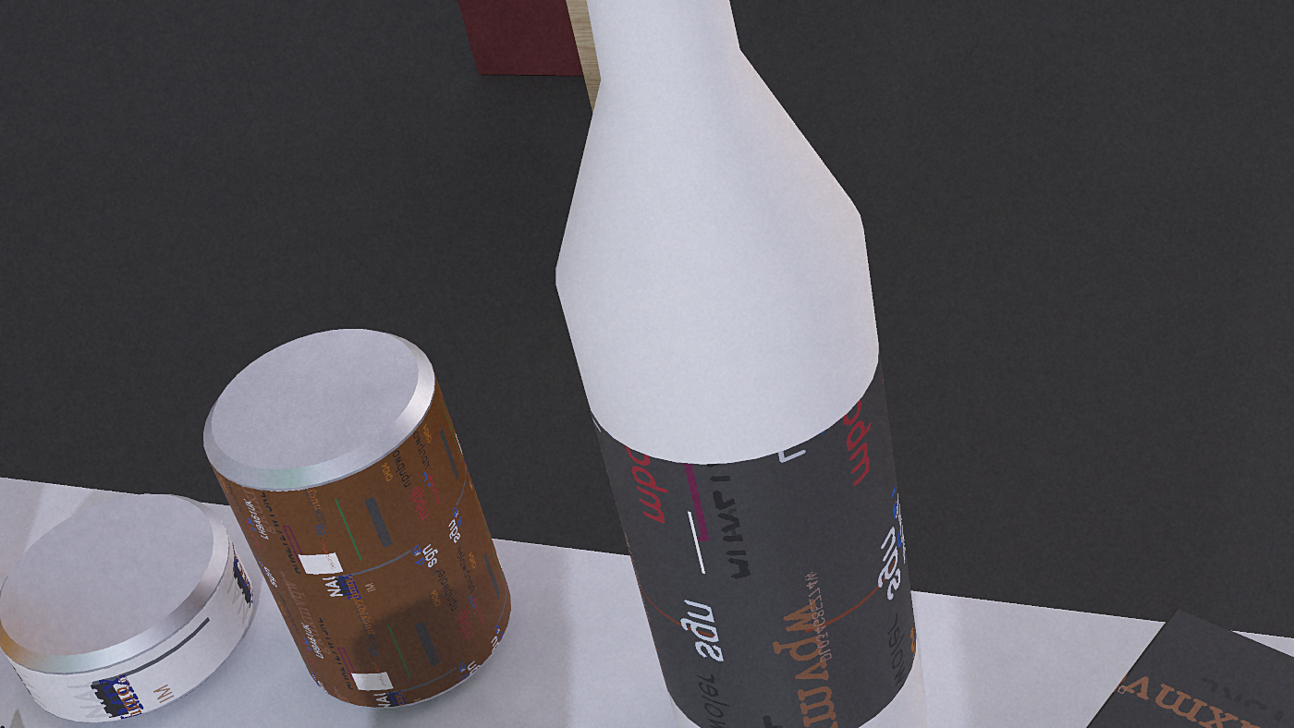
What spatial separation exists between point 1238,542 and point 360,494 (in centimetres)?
126.8

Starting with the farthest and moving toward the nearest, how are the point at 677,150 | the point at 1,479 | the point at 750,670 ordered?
the point at 1,479
the point at 750,670
the point at 677,150

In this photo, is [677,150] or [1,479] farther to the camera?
[1,479]

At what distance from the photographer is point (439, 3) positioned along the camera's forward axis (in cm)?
280.2

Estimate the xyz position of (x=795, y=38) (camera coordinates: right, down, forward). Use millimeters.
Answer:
(218, -479, 2489)

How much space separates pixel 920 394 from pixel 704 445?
1.46 metres

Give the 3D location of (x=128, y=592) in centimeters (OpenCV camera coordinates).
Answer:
(-17.9, 7.9, 58.3)

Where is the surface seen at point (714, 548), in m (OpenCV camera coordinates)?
(0.017, 0.046, 0.426)

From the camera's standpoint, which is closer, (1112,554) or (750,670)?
(750,670)

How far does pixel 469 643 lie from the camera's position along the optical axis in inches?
21.99

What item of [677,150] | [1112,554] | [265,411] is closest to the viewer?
[677,150]

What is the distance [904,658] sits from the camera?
48.0cm

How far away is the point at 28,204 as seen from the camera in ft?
8.31

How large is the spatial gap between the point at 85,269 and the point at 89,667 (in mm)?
1907

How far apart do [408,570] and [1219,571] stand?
3.972 feet

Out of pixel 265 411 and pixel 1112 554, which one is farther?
pixel 1112 554

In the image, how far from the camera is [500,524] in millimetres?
1800

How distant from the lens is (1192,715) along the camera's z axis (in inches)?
12.48

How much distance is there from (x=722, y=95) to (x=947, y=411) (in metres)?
1.47

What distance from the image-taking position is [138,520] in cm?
61.1

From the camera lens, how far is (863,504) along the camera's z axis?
1.417 feet

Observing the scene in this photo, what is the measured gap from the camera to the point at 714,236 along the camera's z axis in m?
0.38

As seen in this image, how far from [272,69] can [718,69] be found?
2.47m
